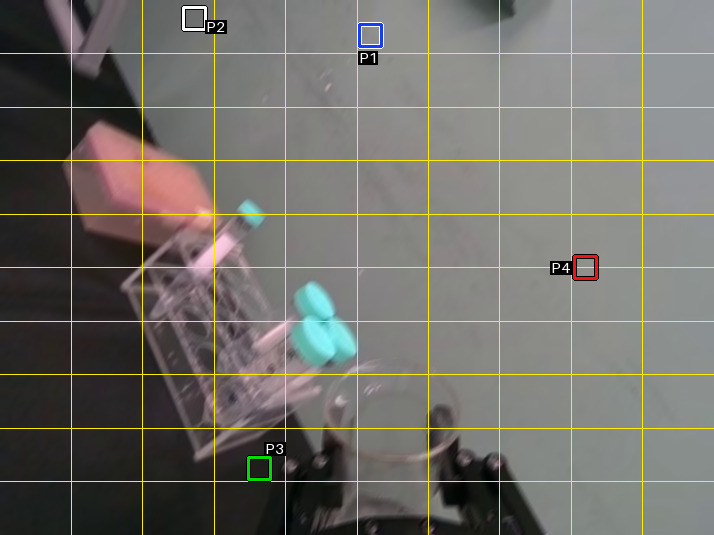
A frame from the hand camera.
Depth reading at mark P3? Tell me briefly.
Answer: The z-distance from the camera to mark P3 is 354 millimetres.
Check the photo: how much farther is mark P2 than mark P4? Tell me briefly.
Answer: Mark P2 sits deeper in the scene than mark P4, by 359 millimetres.
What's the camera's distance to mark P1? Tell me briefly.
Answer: From the lens, mark P1 is about 773 millimetres away.
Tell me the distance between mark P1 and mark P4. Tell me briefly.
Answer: The Euclidean distance from mark P1 to mark P4 measures 531 millimetres.
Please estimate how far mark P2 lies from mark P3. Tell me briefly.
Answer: As the crow flies, mark P2 to mark P3 is 977 millimetres.
